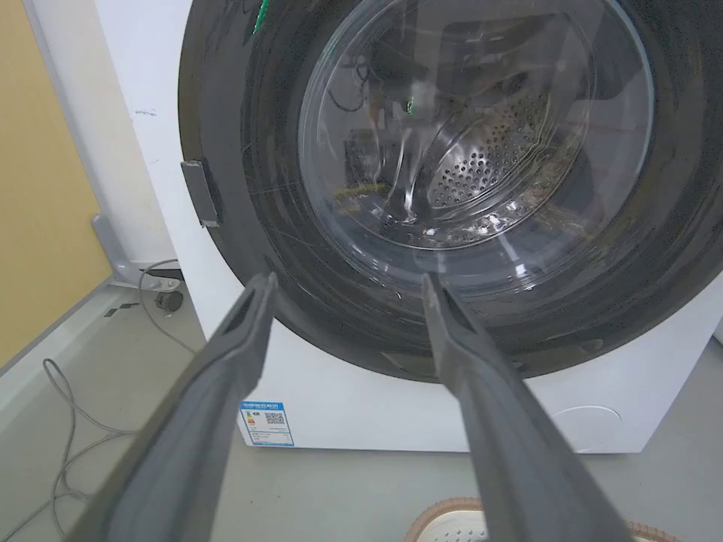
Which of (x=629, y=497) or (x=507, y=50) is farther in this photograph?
(x=629, y=497)

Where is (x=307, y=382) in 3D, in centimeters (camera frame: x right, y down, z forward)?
(-7.3, 14.8, 49.4)

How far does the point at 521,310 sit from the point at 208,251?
0.333 metres

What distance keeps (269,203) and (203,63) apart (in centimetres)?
12.3

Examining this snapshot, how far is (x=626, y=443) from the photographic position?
0.532 metres

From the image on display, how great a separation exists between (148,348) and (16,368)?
0.262m

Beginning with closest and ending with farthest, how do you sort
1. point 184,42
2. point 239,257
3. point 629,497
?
point 184,42 < point 239,257 < point 629,497

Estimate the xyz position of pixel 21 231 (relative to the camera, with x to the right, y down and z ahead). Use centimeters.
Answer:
(-72.7, -8.4, 75.1)

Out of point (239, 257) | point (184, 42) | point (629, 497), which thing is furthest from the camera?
point (629, 497)

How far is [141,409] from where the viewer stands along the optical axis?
706 mm

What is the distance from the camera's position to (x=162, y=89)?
0.308 metres

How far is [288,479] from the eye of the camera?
575 millimetres

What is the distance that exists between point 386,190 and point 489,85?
0.445 feet

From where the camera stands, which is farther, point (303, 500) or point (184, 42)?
point (303, 500)

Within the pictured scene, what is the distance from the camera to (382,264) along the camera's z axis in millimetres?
414

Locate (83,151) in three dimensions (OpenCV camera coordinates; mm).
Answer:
(-699, -300, 890)

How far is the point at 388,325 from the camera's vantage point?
1.314ft

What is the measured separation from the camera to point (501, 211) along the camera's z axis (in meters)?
0.395

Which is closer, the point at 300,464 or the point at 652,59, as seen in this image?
the point at 652,59

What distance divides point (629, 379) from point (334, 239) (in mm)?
405

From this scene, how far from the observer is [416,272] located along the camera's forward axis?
418mm

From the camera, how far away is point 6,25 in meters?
0.675

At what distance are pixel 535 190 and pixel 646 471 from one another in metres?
0.489
